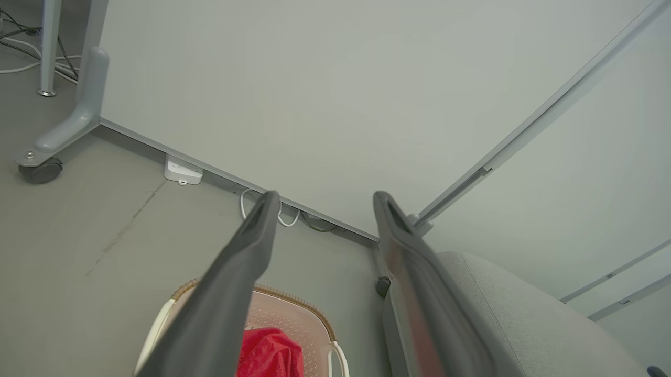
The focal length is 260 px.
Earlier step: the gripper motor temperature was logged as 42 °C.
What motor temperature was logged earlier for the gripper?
The gripper motor temperature was logged as 42 °C.
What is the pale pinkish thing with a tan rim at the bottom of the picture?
It is a basket with light-coloured handles.
What's the camera depth reading for the basket at [309, 314] in millimetres? Leave out the unit.
477
How far does point [495, 57] lie from the point of view of this shot in millimetres? Leave out the unit.
585
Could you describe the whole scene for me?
A gripper's two grey fingers reach over a grey floor, with a basket containing something red below them. Behind are large whitish panels, one on a wheeled stand, with some cables on the floor. A pale grey rounded item that looks upholstered sits at the lower right.
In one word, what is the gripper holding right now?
Nothing
Tell me whether the clothing at [270, 353] is closer to the camera than the spot at [524, 320]. (yes/no)
yes
